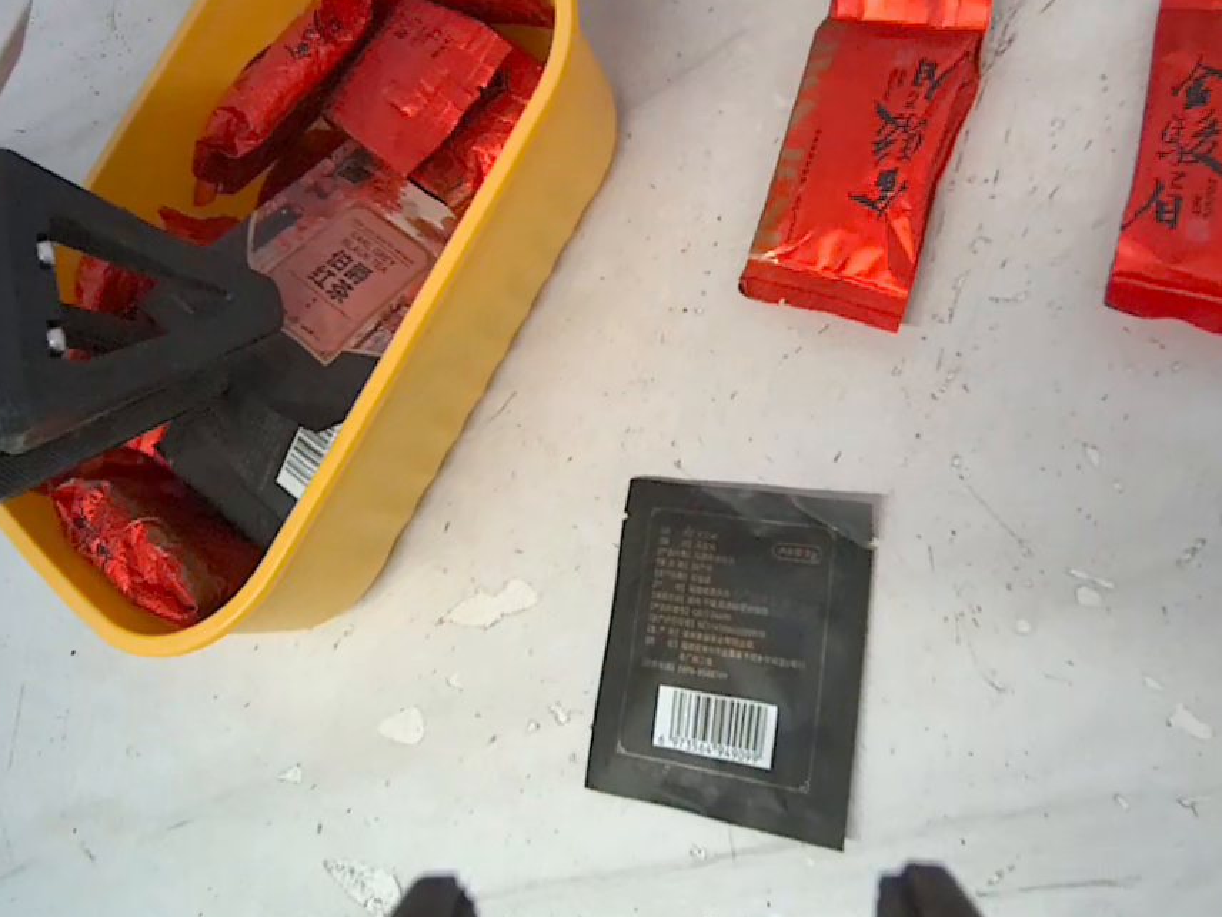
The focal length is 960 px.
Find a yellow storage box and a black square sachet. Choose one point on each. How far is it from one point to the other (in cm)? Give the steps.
Yellow storage box: at (319, 569), depth ≈ 29.6 cm
Black square sachet: at (747, 569), depth ≈ 28.7 cm
Offset across the image ≈ 13.1 cm
Depth offset = 29.6 - 28.7 = 0.9 cm
Total distance = √(offset across the image² + depth offset²) = √(13.1² + 0.9²) = 13.1 cm
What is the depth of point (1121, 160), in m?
0.286
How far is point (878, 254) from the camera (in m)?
0.292
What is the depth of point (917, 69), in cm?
29.8
